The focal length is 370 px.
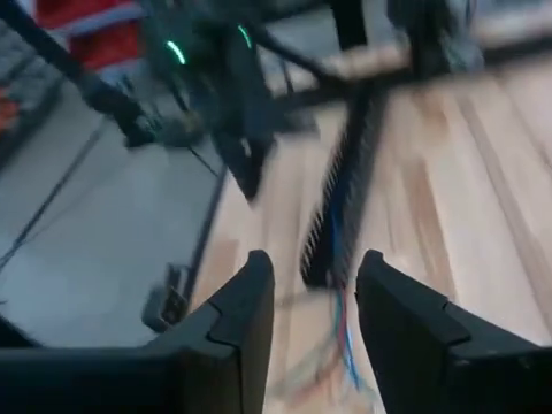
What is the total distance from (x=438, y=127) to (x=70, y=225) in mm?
2161

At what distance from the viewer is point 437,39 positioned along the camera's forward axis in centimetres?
57.8

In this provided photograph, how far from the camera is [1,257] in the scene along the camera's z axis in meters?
2.105

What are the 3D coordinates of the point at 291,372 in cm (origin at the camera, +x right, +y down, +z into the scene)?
(1.5, 16.1, 36.3)

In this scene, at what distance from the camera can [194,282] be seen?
0.491m

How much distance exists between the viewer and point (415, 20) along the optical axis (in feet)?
1.804

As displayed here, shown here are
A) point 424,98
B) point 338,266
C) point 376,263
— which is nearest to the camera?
point 376,263

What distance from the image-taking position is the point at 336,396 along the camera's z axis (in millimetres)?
333

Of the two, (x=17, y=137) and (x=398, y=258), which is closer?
(x=398, y=258)

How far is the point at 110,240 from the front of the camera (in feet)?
6.409

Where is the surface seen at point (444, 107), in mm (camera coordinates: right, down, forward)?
(273, -161, 597)

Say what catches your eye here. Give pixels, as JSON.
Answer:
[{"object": "cables", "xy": [344, 344]}]

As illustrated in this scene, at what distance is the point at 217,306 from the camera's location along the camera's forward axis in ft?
0.233

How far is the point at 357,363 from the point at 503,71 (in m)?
0.556

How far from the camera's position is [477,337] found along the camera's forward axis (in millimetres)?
61

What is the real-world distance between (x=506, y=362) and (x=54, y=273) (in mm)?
2203

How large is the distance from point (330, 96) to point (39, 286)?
1826 mm

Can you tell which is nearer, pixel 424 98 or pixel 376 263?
pixel 376 263
